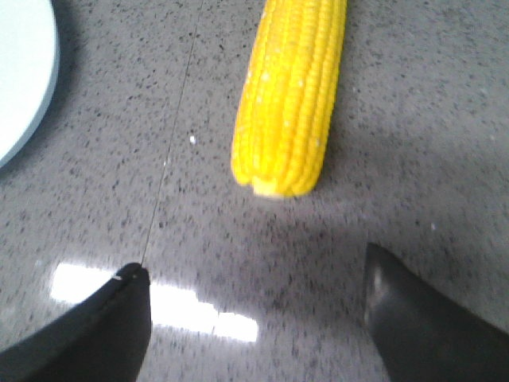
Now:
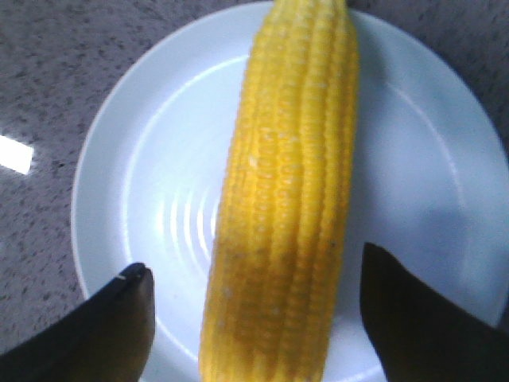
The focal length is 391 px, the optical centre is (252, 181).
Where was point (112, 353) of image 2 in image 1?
on the gripper
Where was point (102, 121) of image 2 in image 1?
out of view
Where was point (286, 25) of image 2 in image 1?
out of view
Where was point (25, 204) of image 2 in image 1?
out of view
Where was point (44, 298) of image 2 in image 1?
out of view
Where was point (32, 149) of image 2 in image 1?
out of view
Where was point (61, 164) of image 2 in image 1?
out of view
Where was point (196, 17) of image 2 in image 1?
out of view
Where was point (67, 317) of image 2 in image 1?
on the gripper
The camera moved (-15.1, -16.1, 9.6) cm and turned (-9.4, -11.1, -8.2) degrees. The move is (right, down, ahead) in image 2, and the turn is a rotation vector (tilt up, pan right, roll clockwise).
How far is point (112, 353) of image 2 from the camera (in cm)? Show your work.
In image 1: it moves with the camera, so can't triangulate
Estimated depth: about 8.7 cm
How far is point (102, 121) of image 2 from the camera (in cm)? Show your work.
In image 1: out of view, so can't triangulate
Estimated depth: about 18.0 cm
